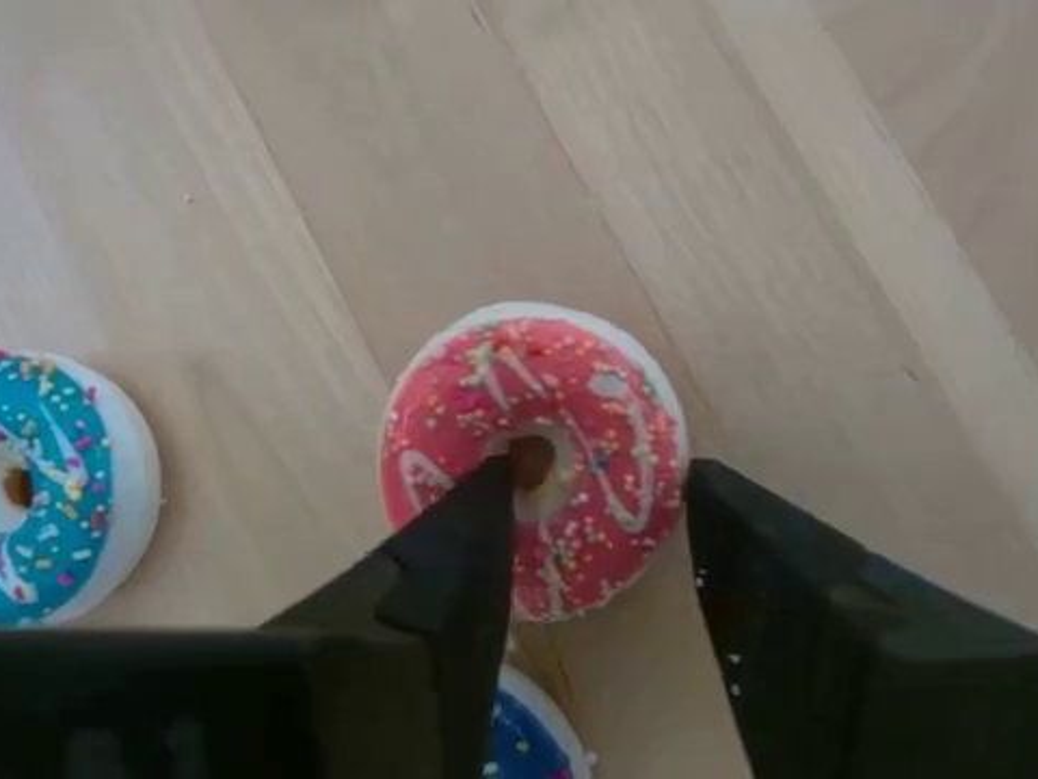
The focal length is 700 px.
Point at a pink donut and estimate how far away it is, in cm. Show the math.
Location: (533, 375)
Edges: (415, 356), (657, 542)
Size in pixels = √((657 - 415)² + (542 - 356)²) = 305 px
Real size ≈ 4.7 cm
Distance = focal length · real size / size in pixels = 700 · 4.7 / 305 = 10.8 cm
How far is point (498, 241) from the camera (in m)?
0.123
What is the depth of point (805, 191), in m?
0.115
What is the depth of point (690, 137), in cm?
11.9
